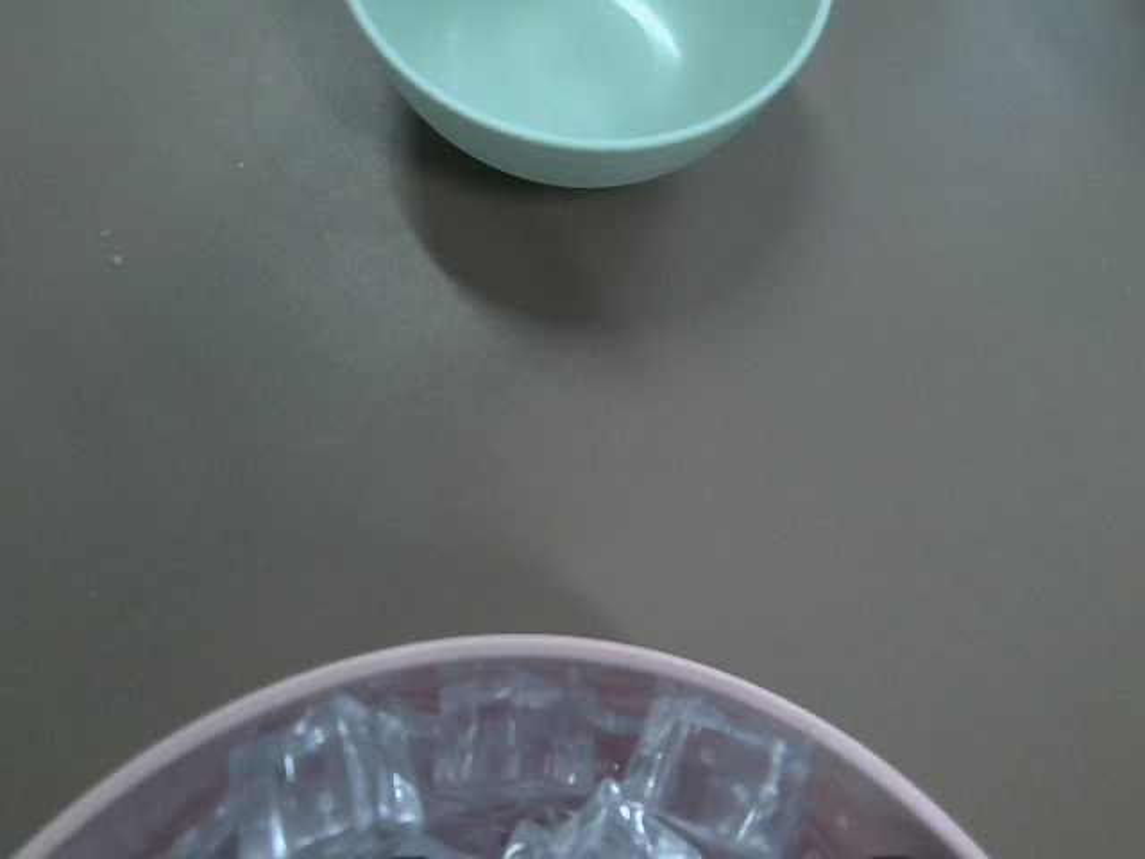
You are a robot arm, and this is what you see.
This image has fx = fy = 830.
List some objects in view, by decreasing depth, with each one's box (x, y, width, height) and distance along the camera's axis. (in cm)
- light green bowl: [349, 0, 481, 186]; 26.6 cm
- clear ice cube: [433, 671, 165, 131]; 15.4 cm
- clear ice cube: [623, 698, 187, 161]; 15.3 cm
- pink bowl: [14, 635, 972, 224]; 14.7 cm
- clear ice cube: [168, 694, 256, 165]; 14.7 cm

